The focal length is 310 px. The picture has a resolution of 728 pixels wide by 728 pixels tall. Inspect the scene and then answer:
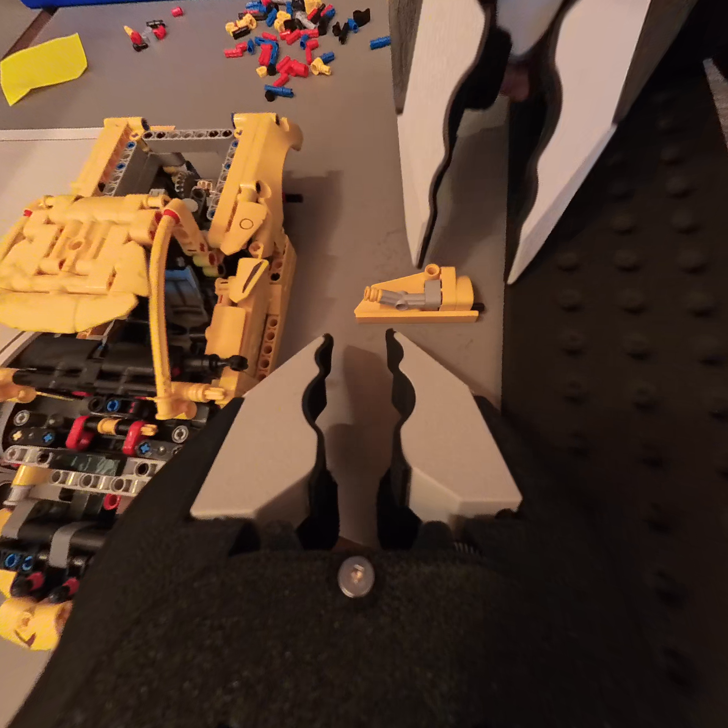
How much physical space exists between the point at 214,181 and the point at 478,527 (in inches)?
8.67

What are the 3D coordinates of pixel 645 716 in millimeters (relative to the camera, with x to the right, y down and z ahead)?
(35, 44, 38)

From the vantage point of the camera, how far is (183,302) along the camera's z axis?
0.154m

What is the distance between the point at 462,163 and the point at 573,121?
9.9 centimetres

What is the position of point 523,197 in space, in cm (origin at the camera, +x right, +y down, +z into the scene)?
(9.1, -9.5, 17.5)

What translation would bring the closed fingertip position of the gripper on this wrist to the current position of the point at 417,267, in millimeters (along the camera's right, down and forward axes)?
(31, -42, 27)

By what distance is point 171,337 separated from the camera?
14.0cm

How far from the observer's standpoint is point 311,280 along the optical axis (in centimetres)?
18.4

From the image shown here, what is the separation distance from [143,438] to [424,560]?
139 mm

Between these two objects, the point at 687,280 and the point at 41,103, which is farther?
the point at 41,103

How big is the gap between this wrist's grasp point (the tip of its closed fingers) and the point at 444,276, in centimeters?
5.3

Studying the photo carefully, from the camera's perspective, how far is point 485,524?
61 mm

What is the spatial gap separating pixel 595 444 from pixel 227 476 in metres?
0.133

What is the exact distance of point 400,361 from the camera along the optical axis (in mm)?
118

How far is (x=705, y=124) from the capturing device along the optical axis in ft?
0.520

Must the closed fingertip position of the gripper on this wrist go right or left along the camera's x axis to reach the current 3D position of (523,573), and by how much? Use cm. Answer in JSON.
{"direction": "right", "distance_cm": 2.8}

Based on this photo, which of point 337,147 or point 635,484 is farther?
point 337,147

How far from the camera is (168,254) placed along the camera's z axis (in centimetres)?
13.4

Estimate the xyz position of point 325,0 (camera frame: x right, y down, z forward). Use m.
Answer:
(-0.035, -0.333, 0.280)

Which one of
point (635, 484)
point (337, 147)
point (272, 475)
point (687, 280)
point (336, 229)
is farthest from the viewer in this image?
point (337, 147)

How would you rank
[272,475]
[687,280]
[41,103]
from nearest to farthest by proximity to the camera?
[272,475]
[687,280]
[41,103]

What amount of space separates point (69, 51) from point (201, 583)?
1.590 ft

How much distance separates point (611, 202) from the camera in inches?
6.06

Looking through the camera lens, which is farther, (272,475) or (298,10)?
(298,10)

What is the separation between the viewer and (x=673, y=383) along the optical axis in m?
0.121

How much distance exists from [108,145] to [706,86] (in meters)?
0.329

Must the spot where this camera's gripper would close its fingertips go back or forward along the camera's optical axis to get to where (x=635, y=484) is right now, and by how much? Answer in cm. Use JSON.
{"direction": "back", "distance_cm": 4.0}
